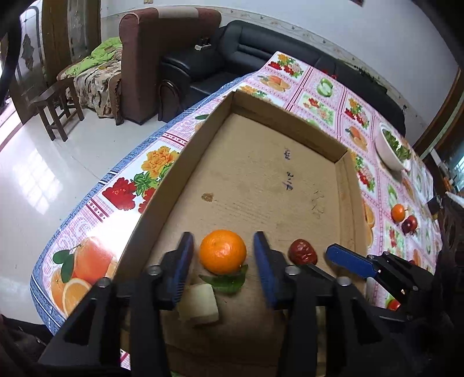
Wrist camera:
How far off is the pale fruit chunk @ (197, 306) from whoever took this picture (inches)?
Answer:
3.8 inches.
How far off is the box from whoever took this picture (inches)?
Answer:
8.0 inches.
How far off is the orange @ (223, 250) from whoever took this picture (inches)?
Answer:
4.3 inches.
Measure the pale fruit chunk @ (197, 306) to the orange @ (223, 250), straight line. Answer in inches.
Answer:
1.6 inches.
